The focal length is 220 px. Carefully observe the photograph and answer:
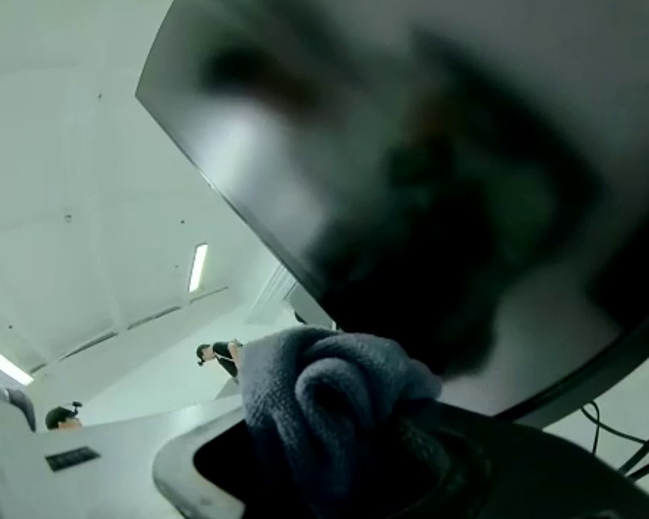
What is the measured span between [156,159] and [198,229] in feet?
5.050

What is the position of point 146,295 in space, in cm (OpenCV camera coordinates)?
(-328.9, 60.7, 340.2)

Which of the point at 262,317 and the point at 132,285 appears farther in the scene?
the point at 262,317

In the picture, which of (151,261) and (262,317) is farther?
(262,317)

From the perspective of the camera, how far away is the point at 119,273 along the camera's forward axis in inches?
103.89

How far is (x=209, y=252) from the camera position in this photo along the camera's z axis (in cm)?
413.7

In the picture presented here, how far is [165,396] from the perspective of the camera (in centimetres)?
292.2

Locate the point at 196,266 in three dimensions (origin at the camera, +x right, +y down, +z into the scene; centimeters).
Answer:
(-200.2, 8.0, 317.6)

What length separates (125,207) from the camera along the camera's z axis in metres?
2.144

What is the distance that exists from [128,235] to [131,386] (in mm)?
2605

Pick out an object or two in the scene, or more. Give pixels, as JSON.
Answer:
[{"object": "cloth", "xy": [338, 409]}]

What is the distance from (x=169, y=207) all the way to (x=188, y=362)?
2.881m

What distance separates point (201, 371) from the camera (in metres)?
3.592

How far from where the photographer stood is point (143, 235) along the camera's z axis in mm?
2632

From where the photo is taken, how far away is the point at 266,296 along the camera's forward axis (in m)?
4.439

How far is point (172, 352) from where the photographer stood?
356.5cm

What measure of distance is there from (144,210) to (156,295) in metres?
2.039
